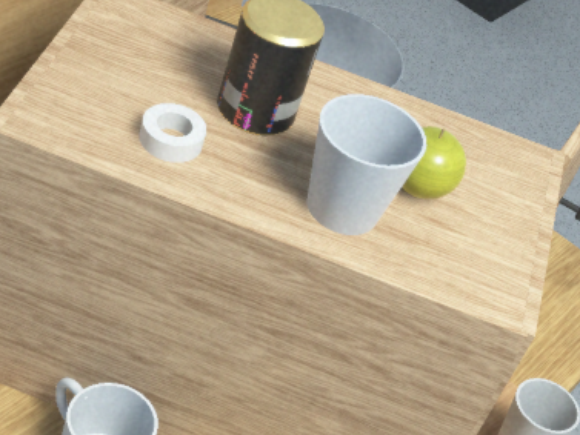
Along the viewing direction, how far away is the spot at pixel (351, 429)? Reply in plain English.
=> From where the picture was taken, the spot at pixel (351, 429) is about 117.4 centimeters away.
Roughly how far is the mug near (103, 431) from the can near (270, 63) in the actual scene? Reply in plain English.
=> Measured point to point, the mug near (103, 431) and the can near (270, 63) are 42.1 centimeters apart.
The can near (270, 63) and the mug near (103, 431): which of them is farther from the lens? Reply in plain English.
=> Of the can near (270, 63) and the mug near (103, 431), the one sitting further away is the mug.
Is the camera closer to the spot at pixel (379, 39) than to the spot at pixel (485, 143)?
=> no
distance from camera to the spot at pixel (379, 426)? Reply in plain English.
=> Relative to the camera, the spot at pixel (379, 426) sits at a depth of 116.1 centimeters.
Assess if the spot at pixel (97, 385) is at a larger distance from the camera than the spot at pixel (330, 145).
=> yes
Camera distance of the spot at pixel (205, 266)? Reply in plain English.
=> As far as I can tell, the spot at pixel (205, 266) is 109.2 centimeters from the camera.
